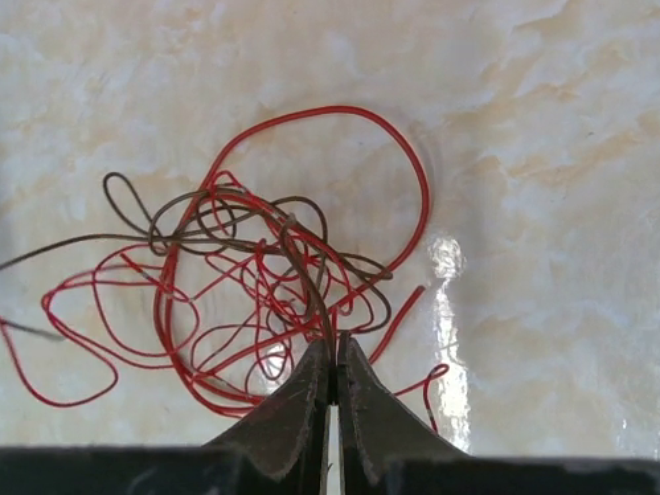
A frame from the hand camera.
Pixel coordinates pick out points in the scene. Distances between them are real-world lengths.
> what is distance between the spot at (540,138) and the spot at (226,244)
16.0 cm.
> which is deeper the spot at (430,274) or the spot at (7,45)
The spot at (7,45).
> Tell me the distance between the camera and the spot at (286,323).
26.2 cm.
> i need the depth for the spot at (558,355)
21.2 cm.
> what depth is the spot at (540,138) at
21.4 cm.
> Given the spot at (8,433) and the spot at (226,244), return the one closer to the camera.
The spot at (226,244).
